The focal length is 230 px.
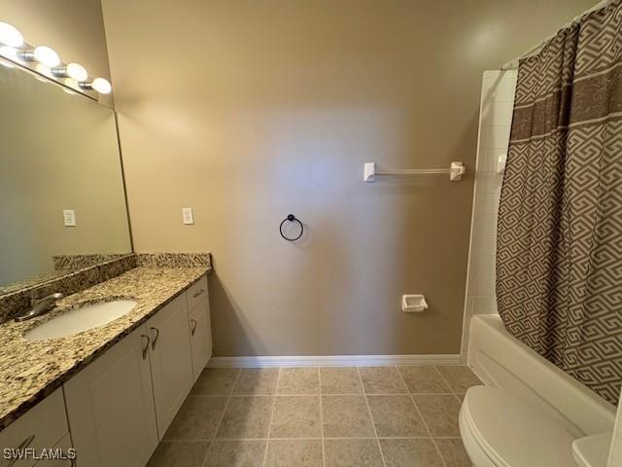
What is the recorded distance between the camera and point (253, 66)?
157 cm

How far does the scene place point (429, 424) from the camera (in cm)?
137

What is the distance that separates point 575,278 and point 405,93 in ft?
4.50

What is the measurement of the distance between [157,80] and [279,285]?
1635mm

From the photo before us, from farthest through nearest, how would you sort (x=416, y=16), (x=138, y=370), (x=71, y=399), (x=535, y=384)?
(x=416, y=16), (x=535, y=384), (x=138, y=370), (x=71, y=399)

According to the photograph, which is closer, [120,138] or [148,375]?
[148,375]

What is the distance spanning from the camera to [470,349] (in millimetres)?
1788

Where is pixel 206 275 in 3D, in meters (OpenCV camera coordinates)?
(-0.76, 0.31, 1.71)

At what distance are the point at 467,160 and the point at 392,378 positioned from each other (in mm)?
1653

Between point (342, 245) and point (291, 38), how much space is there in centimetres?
143

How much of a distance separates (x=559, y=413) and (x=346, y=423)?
1028 millimetres

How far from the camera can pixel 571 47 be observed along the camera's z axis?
108cm

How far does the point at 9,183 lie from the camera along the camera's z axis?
42.4 inches

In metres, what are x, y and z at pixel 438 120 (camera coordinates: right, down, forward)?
(0.87, -0.77, 1.61)

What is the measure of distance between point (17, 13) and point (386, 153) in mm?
2062

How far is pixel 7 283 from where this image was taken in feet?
3.48

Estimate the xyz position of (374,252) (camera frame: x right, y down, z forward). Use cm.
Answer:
(47, 14, 173)

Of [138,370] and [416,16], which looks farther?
[416,16]

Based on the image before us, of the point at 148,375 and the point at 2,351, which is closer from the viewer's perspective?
the point at 2,351

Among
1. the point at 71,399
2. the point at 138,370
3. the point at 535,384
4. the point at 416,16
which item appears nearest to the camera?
the point at 71,399

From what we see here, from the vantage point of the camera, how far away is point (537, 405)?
1.21 m

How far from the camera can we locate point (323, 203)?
5.50ft

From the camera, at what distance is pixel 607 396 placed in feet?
3.20
